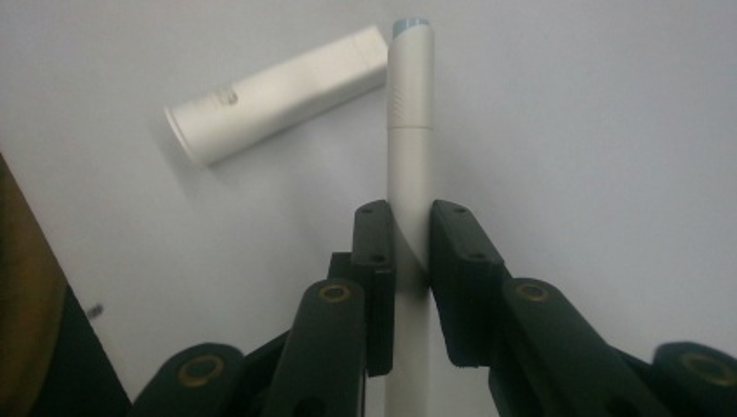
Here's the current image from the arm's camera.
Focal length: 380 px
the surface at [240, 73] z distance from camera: 16.4 cm
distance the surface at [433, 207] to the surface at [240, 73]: 11.9 cm
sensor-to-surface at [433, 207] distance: 8.9 cm
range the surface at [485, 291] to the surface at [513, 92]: 14.2 cm
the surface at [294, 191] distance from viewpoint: 16.1 cm
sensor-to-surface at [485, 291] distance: 6.9 cm
